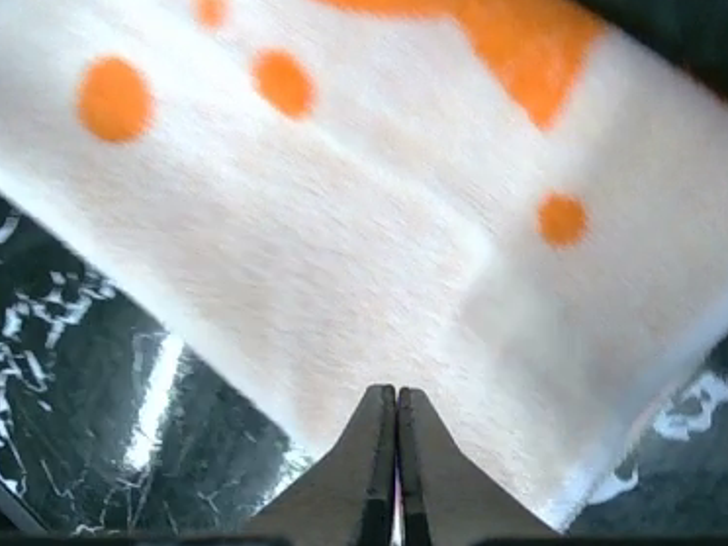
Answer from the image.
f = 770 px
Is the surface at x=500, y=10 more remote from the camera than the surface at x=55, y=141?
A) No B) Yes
A
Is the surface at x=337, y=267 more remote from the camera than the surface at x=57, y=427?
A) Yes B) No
B
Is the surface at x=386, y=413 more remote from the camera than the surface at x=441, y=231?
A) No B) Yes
A
